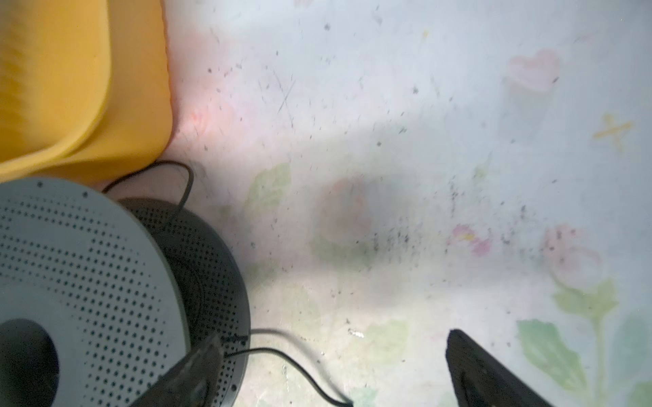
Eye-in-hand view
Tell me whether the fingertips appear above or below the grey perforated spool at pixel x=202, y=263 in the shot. Below.
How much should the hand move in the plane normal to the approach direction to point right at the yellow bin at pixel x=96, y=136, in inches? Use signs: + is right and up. -5.5, 2.5
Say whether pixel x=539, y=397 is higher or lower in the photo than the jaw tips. Lower.
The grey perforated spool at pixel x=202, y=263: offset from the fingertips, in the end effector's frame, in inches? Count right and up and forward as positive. -3.9, -1.1, 3.3
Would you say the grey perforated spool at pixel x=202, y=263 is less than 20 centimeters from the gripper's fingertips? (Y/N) Y.
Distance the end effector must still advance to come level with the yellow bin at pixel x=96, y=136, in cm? 8.2
